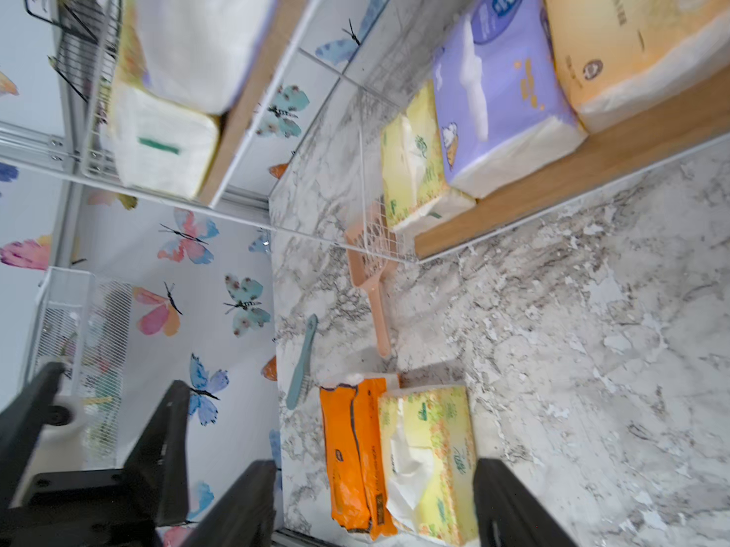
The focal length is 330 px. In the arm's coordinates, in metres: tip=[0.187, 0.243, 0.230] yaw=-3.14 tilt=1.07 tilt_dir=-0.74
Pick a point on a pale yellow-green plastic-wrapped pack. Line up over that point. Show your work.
Pale yellow-green plastic-wrapped pack: at (428, 447)
Spot straight below the gripper: (632, 410)
Offset right in the picture ≈ -0.141 m
Offset up in the picture ≈ -0.043 m
Picture right, in the arm's axes = (cos(yaw), sin(yaw)) = (cos(-3.14), sin(-3.14)) = (-1.000, -0.002)
Picture up, in the arm's axes = (-sin(yaw), cos(yaw)) = (0.002, -1.000)
Move = offset right × picture right + offset up × picture up = -0.141 × (-1.000, -0.002) + (-0.043) × (0.002, -1.000) = (0.141, 0.043) m
New position = tip + move = (0.187, 0.243) + (0.141, 0.043) = (0.328, 0.286) m
Distance to move = √(0.141² + 0.043²) = 0.147 m
Lined up before moving (within 0.02 m)? 0.147 ≥ 0.02, so no
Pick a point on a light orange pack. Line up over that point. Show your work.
Light orange pack: at (349, 401)
Spot straight below the gripper: (632, 410)
Offset right in the picture ≈ -0.246 m
Offset up in the picture ≈ -0.016 m (measured in the arm's xy plane; from this camera angle, the point appears above the landing spot)
Picture right, in the arm's axes = (cos(yaw), sin(yaw)) = (cos(-3.14), sin(-3.14)) = (-1.000, -0.002)
Picture up, in the arm's axes = (-sin(yaw), cos(yaw)) = (0.002, -1.000)
Move = offset right × picture right + offset up × picture up = -0.246 × (-1.000, -0.002) + (-0.016) × (0.002, -1.000) = (0.246, 0.016) m
New position = tip + move = (0.187, 0.243) + (0.246, 0.016) = (0.433, 0.259) m
Distance to move = √(0.246² + 0.016²) = 0.247 m
Lined up before moving (within 0.02 m)? 0.247 ≥ 0.02, so no
